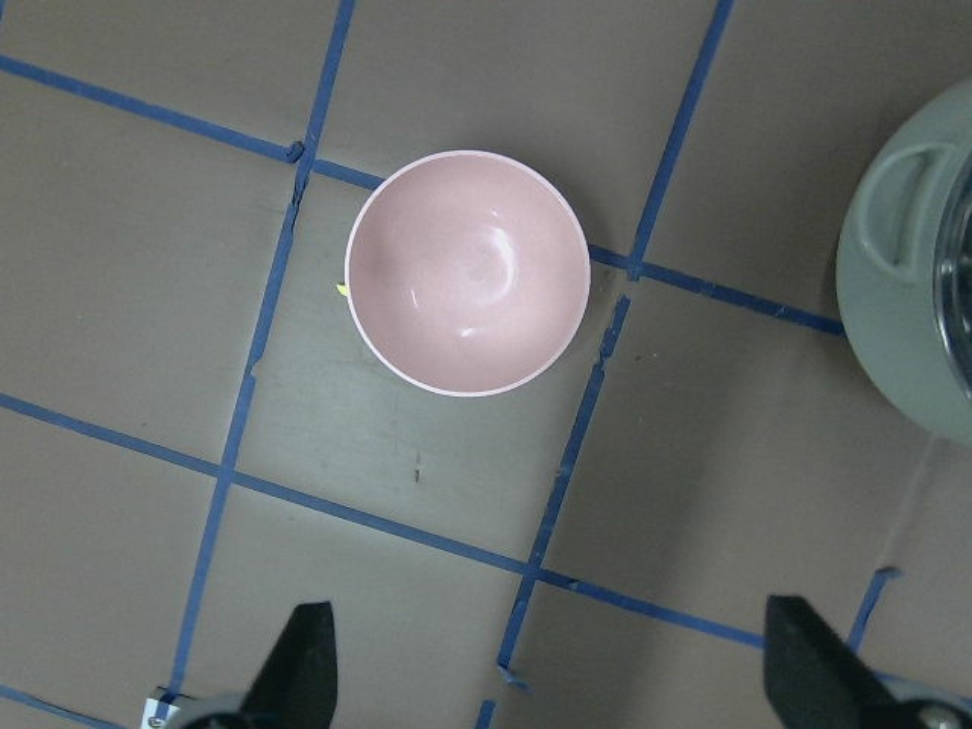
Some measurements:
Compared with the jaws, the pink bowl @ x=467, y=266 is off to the left.
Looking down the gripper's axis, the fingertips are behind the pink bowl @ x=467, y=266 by 35.0 centimeters.
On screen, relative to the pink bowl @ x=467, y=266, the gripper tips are lower.
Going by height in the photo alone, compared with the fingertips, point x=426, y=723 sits lower.
